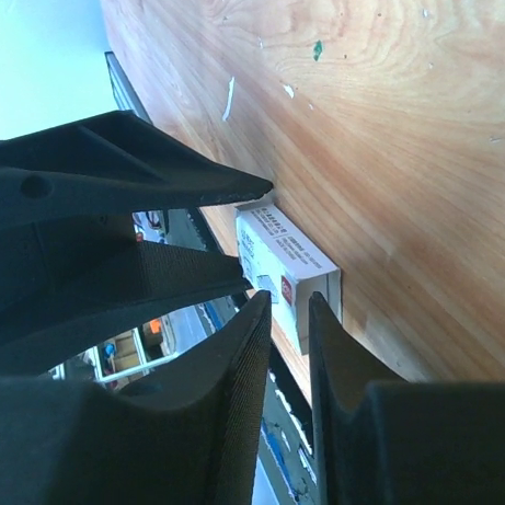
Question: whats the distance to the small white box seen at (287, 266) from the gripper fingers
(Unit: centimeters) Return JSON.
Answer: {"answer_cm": 1.1}

